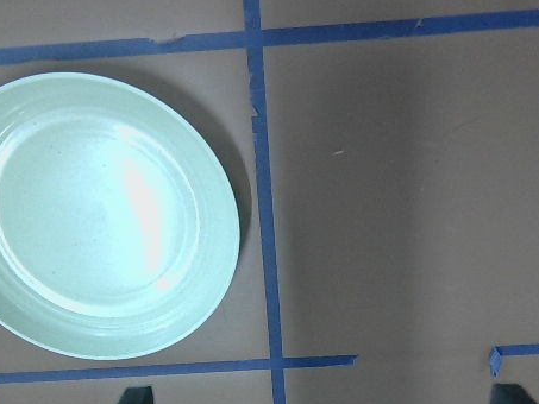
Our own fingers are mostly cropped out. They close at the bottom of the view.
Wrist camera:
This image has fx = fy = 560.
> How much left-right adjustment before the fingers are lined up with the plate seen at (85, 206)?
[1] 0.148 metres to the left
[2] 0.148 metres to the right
[1]
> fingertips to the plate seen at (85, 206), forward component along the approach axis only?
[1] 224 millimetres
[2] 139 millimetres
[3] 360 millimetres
[1]
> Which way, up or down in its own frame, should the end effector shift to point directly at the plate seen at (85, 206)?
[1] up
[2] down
[1]
